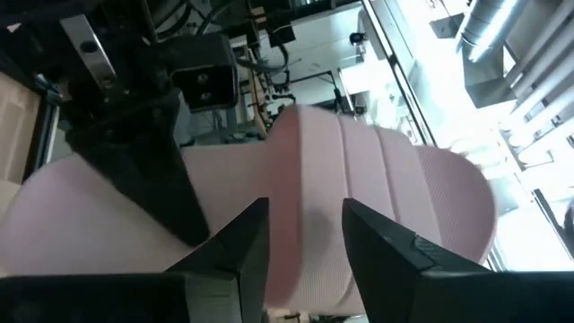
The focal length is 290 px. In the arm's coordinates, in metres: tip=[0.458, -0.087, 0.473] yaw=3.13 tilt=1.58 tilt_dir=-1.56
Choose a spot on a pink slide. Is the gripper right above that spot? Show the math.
Pink slide: pixel (445, 205)
Going straight down, the gripper lands at: (302, 213)
Error right in the image ~ 0.030 m
Error up in the image ~ 0.025 m
Image right, in the arm's axes = (cos(yaw), sin(yaw)) = (cos(3.13), sin(3.13)) = (-1.000, 0.012)
Image up, in the arm's axes = (-sin(yaw), cos(yaw)) = (-0.012, -1.000)
Move = error right * image right + error up * image up = 0.030 * (-1.000, 0.012) + 0.025 * (-0.012, -1.000) = (-0.030, -0.025) m
Target = tip + move = (0.458, -0.087) + (-0.030, -0.025) = (0.428, -0.112) m
Distance to move = sqrt((-0.030)**2 + (-0.025)**2) = 0.039 m
Lined up (within 0.02 m)? 0.039 >= 0.02, so no
